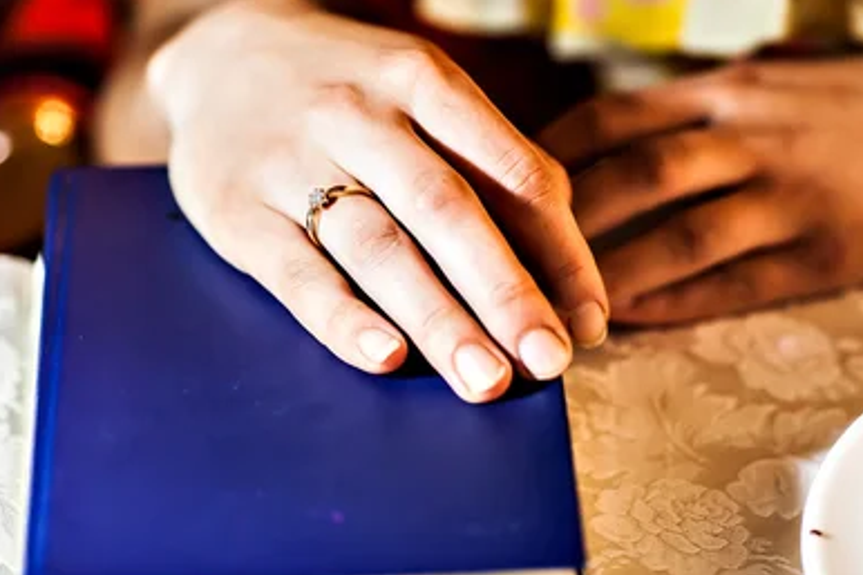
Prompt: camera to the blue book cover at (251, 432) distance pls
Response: Around 20.4in.

